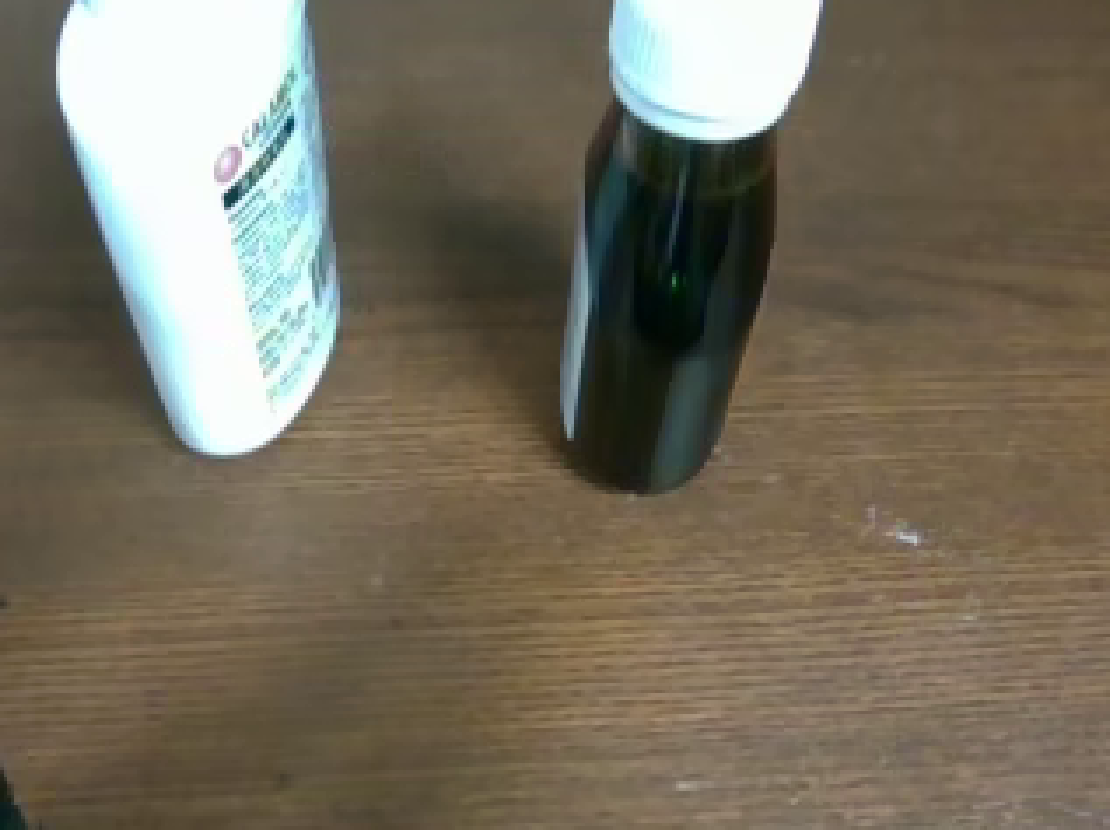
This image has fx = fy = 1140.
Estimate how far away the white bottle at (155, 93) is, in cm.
18.1
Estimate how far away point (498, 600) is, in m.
0.22
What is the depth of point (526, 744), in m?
0.21
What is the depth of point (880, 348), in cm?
26.8
